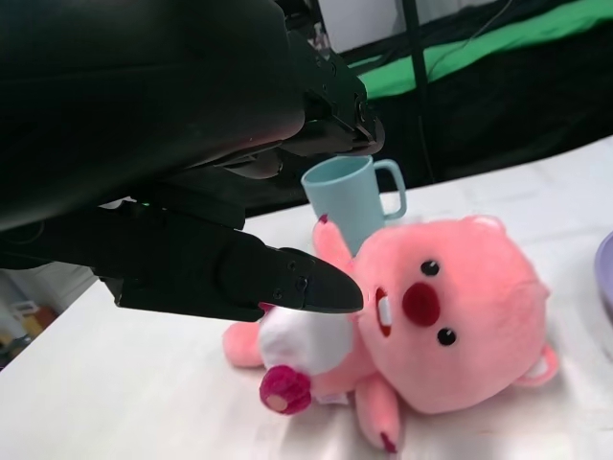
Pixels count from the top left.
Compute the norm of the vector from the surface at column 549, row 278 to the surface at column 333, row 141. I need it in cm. 28.2
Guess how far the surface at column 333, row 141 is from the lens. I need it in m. 0.129
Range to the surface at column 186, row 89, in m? 0.064
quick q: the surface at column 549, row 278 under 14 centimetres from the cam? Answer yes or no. No
